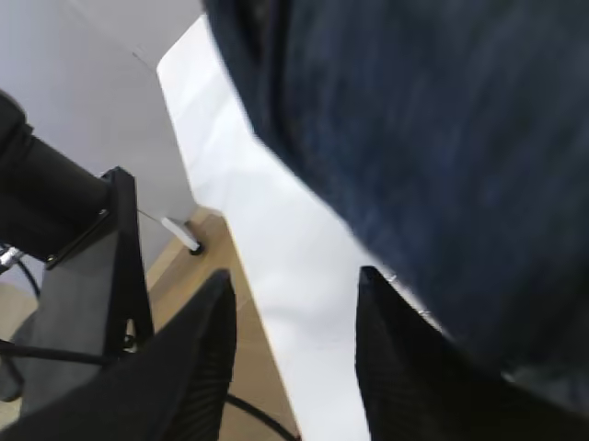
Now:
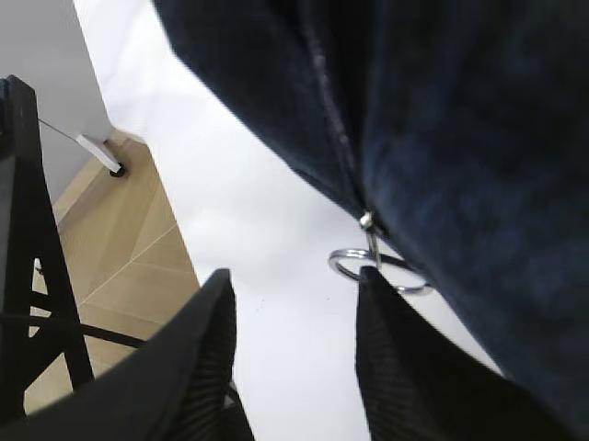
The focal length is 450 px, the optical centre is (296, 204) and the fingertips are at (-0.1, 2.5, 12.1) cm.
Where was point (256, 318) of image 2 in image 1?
[308, 359]
